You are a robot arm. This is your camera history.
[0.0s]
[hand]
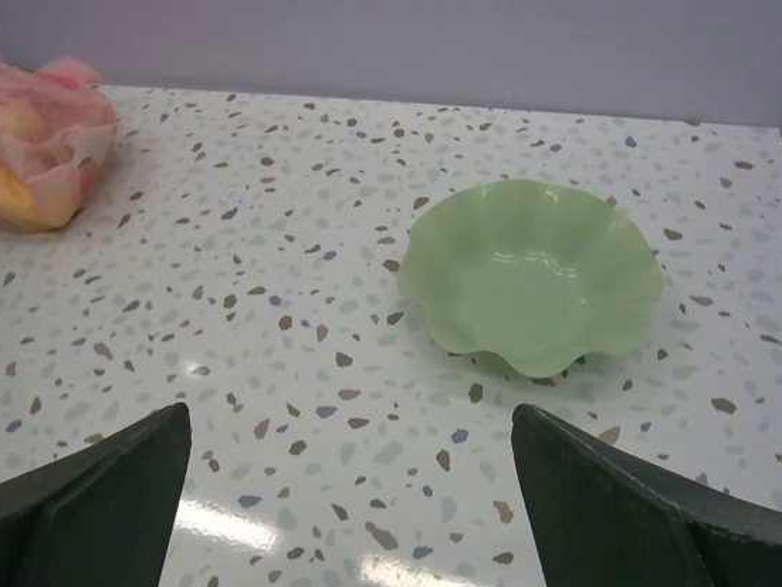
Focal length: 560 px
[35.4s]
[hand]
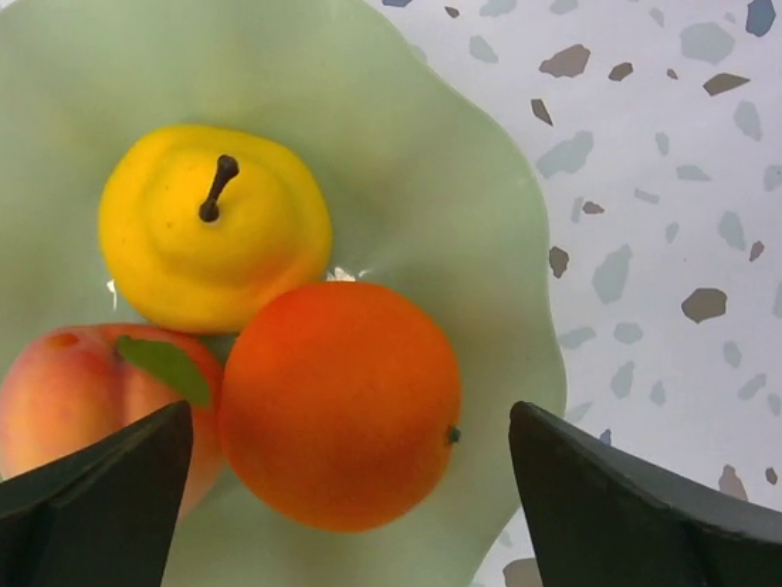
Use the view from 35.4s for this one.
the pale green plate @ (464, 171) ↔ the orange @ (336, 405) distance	8 centimetres
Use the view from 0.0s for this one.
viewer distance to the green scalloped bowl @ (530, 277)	56 centimetres
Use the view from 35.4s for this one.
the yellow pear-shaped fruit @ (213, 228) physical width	7 centimetres
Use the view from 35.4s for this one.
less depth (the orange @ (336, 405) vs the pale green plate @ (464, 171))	the orange
